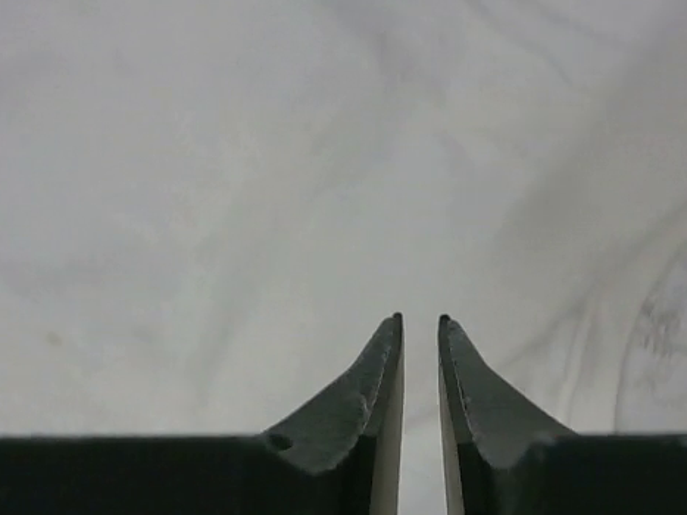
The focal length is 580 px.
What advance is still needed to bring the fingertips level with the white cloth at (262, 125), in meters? Close to 0.102m.
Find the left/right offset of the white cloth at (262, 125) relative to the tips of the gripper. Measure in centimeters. Roughly 6.2cm to the left for the white cloth at (262, 125).
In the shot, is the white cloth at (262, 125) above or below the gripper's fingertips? In the shot, the white cloth at (262, 125) is above the gripper's fingertips.
